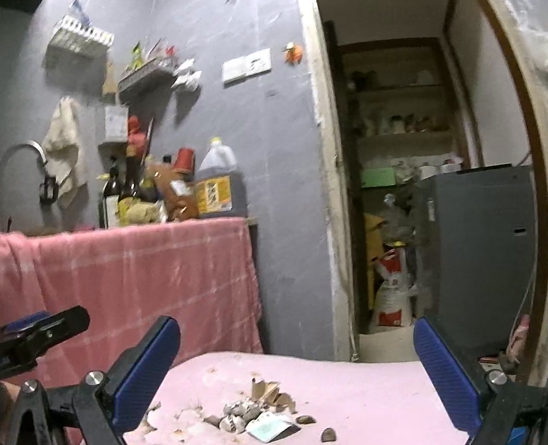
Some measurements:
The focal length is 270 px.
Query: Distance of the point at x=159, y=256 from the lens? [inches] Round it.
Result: It's 17 in away.
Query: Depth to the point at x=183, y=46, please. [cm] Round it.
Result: 90 cm.
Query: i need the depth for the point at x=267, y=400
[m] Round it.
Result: I'd say 0.29 m.
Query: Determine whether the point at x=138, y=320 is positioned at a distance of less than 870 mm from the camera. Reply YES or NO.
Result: YES
